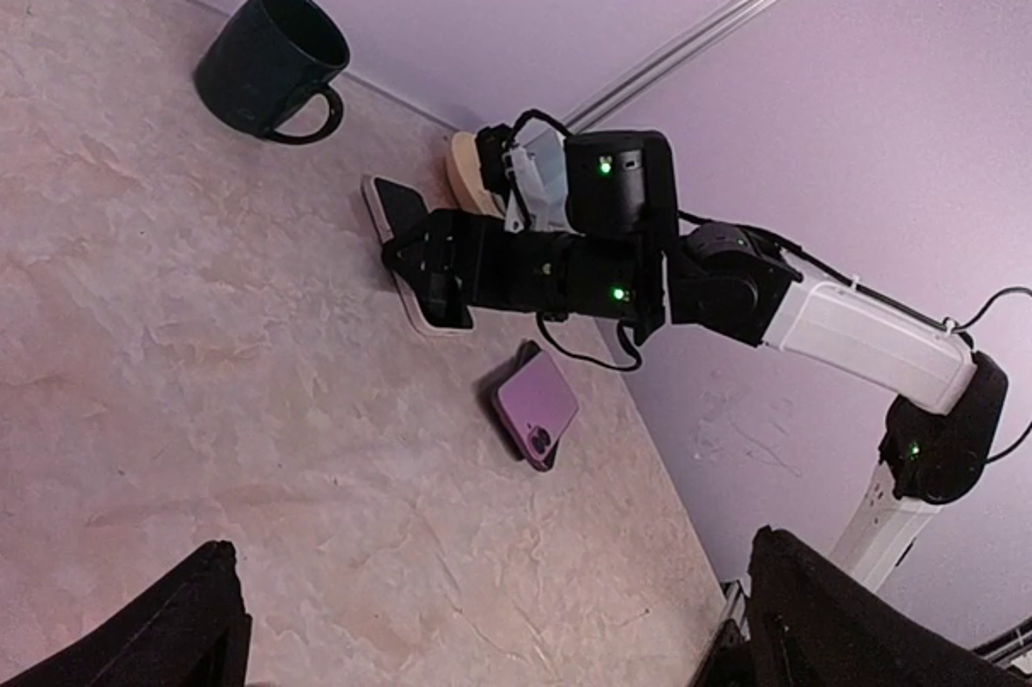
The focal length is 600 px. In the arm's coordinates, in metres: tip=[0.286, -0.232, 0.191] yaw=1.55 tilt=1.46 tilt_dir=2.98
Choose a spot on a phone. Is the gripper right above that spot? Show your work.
Phone: pixel (533, 401)
Spot straight below the gripper: (123, 671)
Error right in the image ≈ 0.244 m
Error up in the image ≈ 0.302 m
Image right, in the arm's axes = (cos(yaw), sin(yaw)) = (cos(1.55), sin(1.55)) = (0.021, 1.000)
Image up, in the arm's axes = (-sin(yaw), cos(yaw)) = (-1.000, 0.021)
Move = error right * image right + error up * image up = 0.244 * (0.021, 1.000) + 0.302 * (-1.000, 0.021) = (-0.297, 0.250) m
New position = tip + move = (0.286, -0.232) + (-0.297, 0.250) = (-0.011, 0.018) m
Distance to move = sqrt((-0.297)^2 + 0.250^2) = 0.388 m
Lined up (within 0.02 m)? 0.388 >= 0.02, so no
